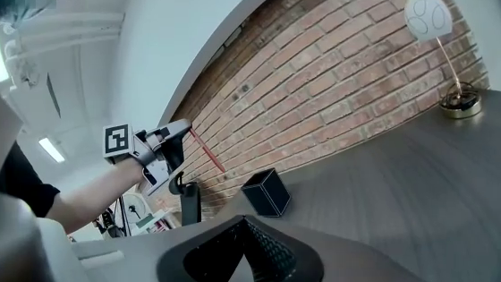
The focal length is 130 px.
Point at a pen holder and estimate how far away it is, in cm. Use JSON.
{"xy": [266, 192], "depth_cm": 34.8}
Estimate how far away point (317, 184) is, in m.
0.390
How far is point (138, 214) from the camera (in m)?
2.668
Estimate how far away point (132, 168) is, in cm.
21.3
